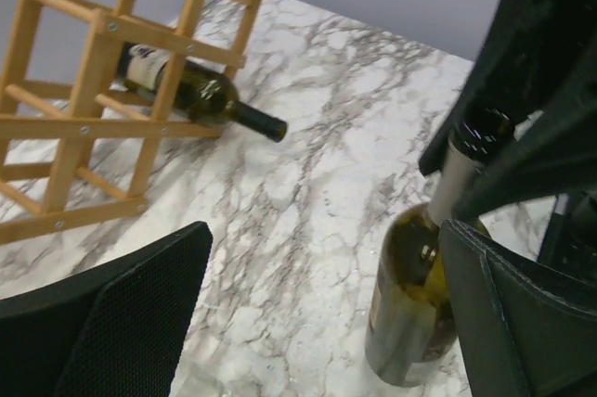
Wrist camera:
Panning which way, left or right, would carry the wine rack @ x=127, y=127 out of view before it ever reaches the centre?
=> right
Where, right or left, would the bottle @ x=207, y=104 be in a top-bottom flipped copy of the picture?
=> left
